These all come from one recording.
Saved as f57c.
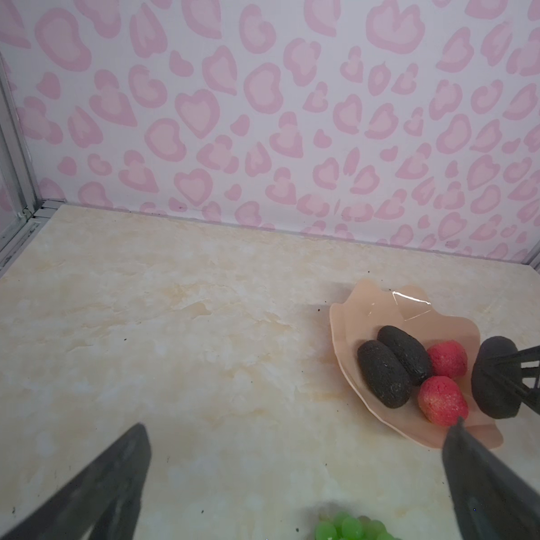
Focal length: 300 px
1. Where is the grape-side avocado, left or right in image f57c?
right
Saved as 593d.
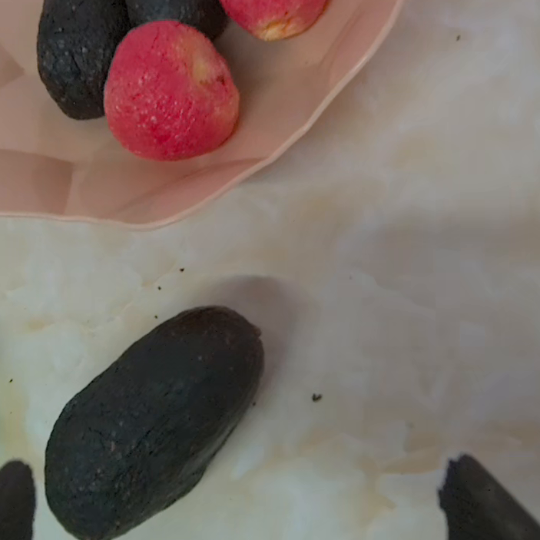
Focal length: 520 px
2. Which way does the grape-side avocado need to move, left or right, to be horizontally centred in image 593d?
right
